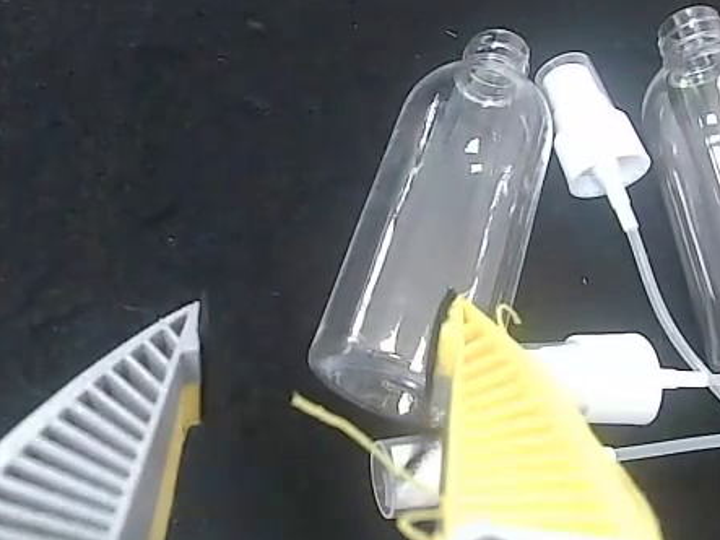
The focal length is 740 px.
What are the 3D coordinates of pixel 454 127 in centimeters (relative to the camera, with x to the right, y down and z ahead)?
(2.5, -3.8, 20.0)

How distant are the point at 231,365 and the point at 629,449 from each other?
0.11 metres

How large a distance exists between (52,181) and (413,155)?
0.10 metres

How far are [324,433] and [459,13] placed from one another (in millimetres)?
155

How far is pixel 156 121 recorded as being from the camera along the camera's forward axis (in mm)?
217

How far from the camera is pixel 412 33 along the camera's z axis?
25.3cm

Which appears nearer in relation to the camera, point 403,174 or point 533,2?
point 403,174

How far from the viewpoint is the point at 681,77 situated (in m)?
0.24

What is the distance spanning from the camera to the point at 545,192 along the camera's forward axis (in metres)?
0.24

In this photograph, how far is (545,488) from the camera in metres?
0.09

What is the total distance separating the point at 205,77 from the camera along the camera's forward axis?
0.744ft

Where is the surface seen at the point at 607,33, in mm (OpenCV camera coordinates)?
(89, -86, 273)

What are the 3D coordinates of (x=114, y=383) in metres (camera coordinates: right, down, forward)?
(-0.036, 0.017, 0.107)

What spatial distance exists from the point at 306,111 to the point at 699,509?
156mm

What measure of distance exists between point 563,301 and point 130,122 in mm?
139

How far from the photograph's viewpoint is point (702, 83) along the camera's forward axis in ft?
0.77

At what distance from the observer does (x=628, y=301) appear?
23.1 centimetres

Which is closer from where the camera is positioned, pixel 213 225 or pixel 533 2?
pixel 213 225

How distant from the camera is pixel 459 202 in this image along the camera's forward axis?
0.631ft

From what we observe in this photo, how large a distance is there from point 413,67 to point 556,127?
50 millimetres
